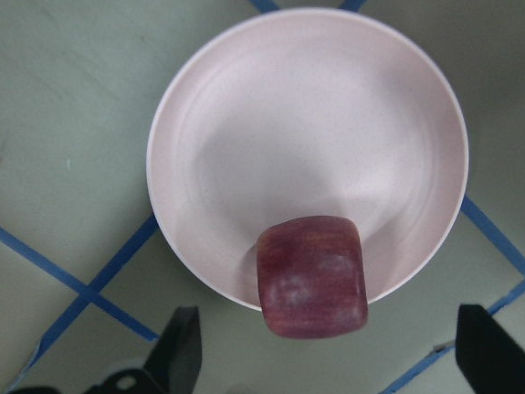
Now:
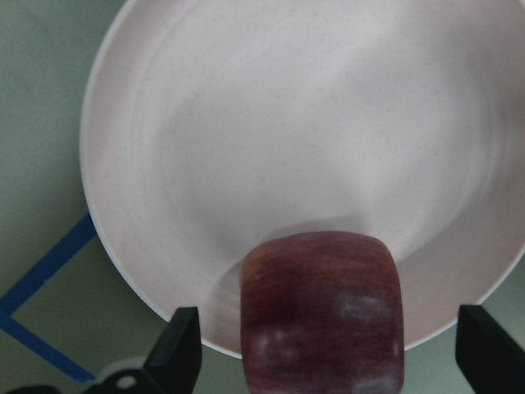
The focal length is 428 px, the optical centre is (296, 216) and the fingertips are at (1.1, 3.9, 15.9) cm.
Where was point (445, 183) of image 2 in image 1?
[396, 177]
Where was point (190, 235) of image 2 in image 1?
[220, 226]
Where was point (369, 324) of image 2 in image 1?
[338, 272]
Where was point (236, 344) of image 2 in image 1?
[258, 300]
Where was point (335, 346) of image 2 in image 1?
[317, 288]
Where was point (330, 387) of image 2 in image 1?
[317, 315]
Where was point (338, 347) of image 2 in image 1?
[319, 289]
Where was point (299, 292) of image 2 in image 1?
[293, 255]
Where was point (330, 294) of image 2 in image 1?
[312, 255]
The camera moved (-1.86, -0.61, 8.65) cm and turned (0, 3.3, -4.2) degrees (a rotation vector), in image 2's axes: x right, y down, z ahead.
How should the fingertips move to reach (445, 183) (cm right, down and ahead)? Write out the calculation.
In image 1: (396, 177)
Lens distortion: small
Corrected for the turn = (396, 177) rotated by (0, -3.3, 4.2) degrees = (373, 184)
Disparity in x = 373 - 445 = -72 px
Pixels from centre = 373 - 296 = 77 px
Depth = (focal length · move right - pixels from centre · move ahead) / disparity = (428 · (-1.86) - 77 · 8.65) / (-72) = (-796.08 - 666.05) / (-72) = -1462.13 / (-72) = 20.3 cm
Right of the camera = (x - centre x) · depth / focal length = (445 - 296) · 20.3 / 428 = 7.1 cm
Down from the camera = (y - centre y) · depth / focal length = (183 - 216) · 20.3 / 428 = -1.6 cm
From the fingertips = (right, down, depth) - fingertips = (7.1, -1.6, 20.3) - (1.1, 3.9, 15.9) = (6.0, -5.5, 4.4) cm
Would the fingertips close on that exact spot? no
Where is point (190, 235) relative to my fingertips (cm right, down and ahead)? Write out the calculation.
In image 1: (220, 226)
Lens distortion: small
Corrected for the turn = (220, 226) rotated by (0, -3.3, 4.2) degrees = (194, 220)
Disparity in y = 220 - 235 = -15 px
Pixels from centre = 220 - 216 = 4 px
Depth = (focal length · move down - pixels from centre · move ahead) / disparity = (428 · (-0.61) - 4 · 8.65) / (-15) = (-261.08 - 34.6) / (-15) = -295.68 / (-15) = 19.7 cm
Right of the camera = (x - centre x) · depth / focal length = (190 - 296) · 19.7 / 428 = -4.9 cm
Down from the camera = (y - centre y) · depth / focal length = (235 - 216) · 19.7 / 428 = 0.9 cm
From the fingertips = (right, down, depth) - fingertips = (-4.9, 0.9, 19.7) - (1.1, 3.9, 15.9) = (-6.0, -3.0, 3.8) cm
Would the fingertips close on that exact spot? no
